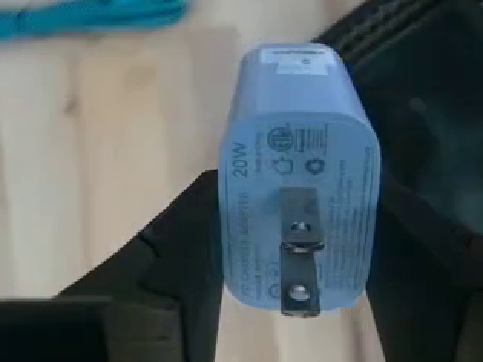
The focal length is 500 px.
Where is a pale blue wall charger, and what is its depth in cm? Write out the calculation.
Location: (299, 172)
Edge pixels: (218, 178), (381, 178)
Size in pixels = 381 - 218 = 163 px
True size ≈ 2.8 cm
Depth = focal length · true size / size in pixels = 500 · 2.8 / 163 = 8.6 cm
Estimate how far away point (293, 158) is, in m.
0.086
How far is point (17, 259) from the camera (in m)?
0.264
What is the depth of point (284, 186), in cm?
8.7
